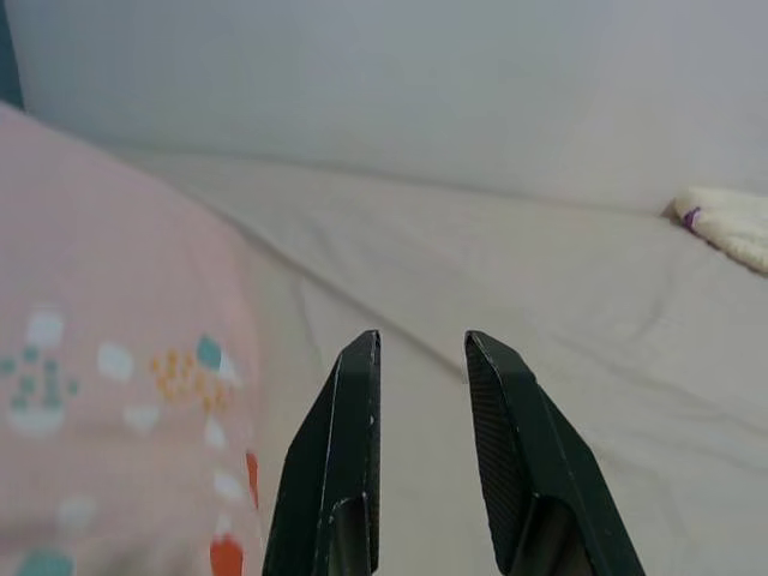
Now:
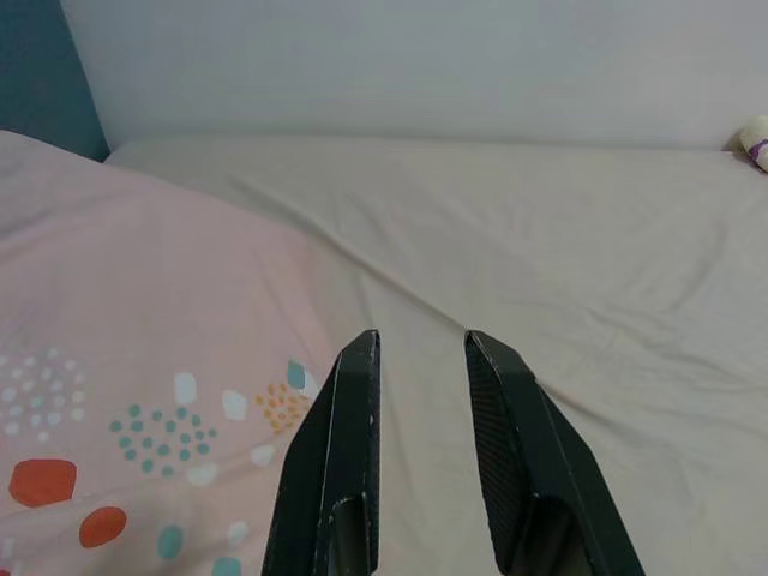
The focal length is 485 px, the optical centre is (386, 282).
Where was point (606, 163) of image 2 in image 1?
[556, 214]
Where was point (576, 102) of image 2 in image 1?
[527, 154]
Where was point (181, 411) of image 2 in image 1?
[31, 352]
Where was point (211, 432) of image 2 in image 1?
[71, 384]
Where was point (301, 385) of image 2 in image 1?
[215, 364]
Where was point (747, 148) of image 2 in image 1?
[681, 215]
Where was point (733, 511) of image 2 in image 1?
[726, 550]
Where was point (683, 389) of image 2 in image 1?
[653, 417]
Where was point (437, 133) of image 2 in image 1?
[391, 171]
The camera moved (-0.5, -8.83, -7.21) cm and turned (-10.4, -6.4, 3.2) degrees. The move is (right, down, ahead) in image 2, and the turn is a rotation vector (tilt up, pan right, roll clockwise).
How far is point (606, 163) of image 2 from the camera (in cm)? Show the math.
Match in image 1: (556, 214)
Lens distortion: small
Without the rotation = (556, 214) rotated by (10.4, 6.4, -3.2) degrees = (622, 103)
Shift in y = 103 − 163 = -60 px
Pixels from centre = 103 − 282 = -179 px
Depth = (focal length × move down − pixels from centre × move ahead) ÷ shift = (485 × (-8.83) − (-179) × (-7.21)) ÷ (-60) = (-4282.55 − 1290.59) ÷ (-60) = -5573.14 ÷ (-60) = 92.9 cm
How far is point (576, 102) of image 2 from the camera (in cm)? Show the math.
Match in image 1: (527, 154)
Lens distortion: small
Without the rotation = (527, 154) rotated by (10.4, 6.4, -3.2) degrees = (590, 36)
Shift in y = 36 − 102 = -66 px
Pixels from centre = 36 − 282 = -246 px
Depth = (focal length × move down − pixels from centre × move ahead) ÷ shift = (485 × (-8.83) − (-246) × (-7.21)) ÷ (-66) = (-4282.55 − 1773.66) ÷ (-66) = -6056.21 ÷ (-66) = 91.8 cm
